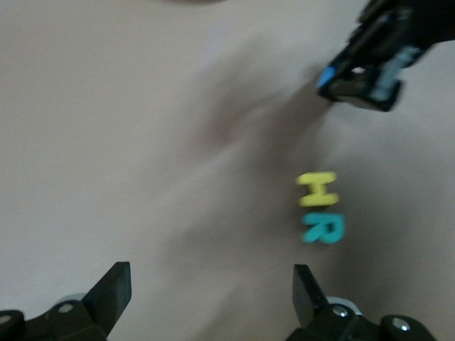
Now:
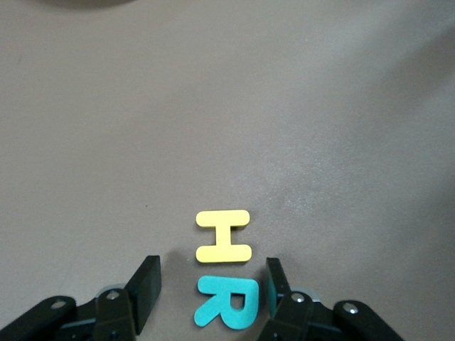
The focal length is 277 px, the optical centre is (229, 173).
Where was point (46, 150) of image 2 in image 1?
[182, 126]
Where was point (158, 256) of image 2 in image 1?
on the gripper
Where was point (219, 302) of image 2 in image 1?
[319, 229]
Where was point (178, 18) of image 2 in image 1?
[265, 21]
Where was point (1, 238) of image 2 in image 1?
[164, 191]
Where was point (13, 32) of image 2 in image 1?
[129, 19]
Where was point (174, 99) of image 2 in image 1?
[271, 91]
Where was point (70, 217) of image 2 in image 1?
[210, 176]
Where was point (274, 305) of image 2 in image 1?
on the gripper
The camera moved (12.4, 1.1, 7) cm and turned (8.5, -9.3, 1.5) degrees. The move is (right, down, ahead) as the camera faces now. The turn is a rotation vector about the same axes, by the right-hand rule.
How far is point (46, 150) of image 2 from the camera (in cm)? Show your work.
Match in image 1: (182, 126)
Lens distortion: small
With the camera's turn undone = (182, 126) rotated by (-8.5, 9.3, -1.5) degrees = (227, 169)
Disparity in x = 227 - 46 = 181 px
Pixels from centre = 227 - 229 = -2 px
Depth = (focal length * move right - pixels from centre * move ahead) / disparity = (277 * 12.4 - (-2) * 7) / 181 = (3434.8 - (-14)) / 181 = 3448.8 / 181 = 19.1 cm
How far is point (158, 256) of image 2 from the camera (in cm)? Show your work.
Match in image 1: it moves with the camera, so can't triangulate
Estimated depth ≈ 15.5 cm
